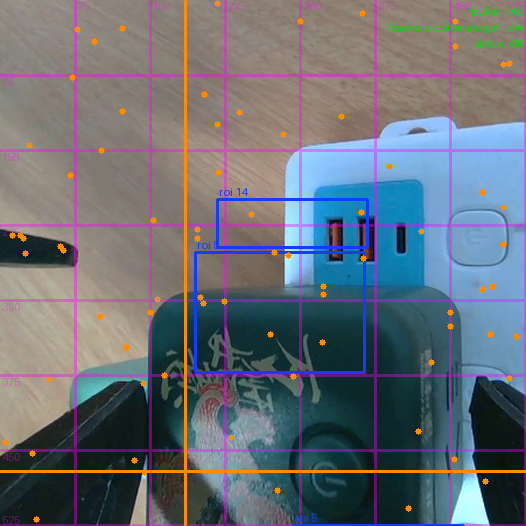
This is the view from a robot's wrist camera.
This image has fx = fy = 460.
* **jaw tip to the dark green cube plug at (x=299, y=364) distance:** 2.2 centimeters.
